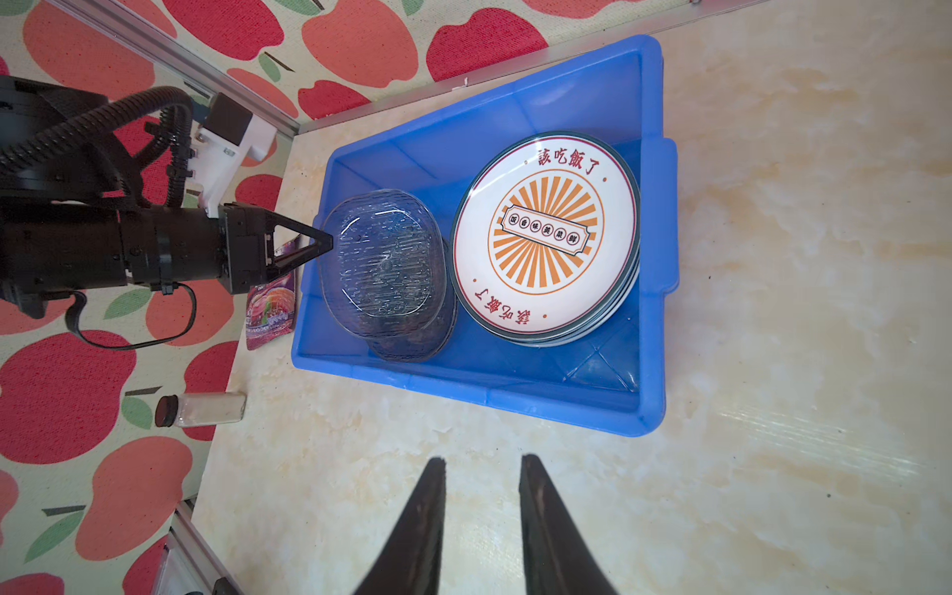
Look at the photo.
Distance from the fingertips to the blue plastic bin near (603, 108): 27.9 centimeters.
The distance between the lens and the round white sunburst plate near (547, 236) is 29.9 centimeters.
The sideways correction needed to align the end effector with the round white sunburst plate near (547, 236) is 6.3 centimeters to the right.
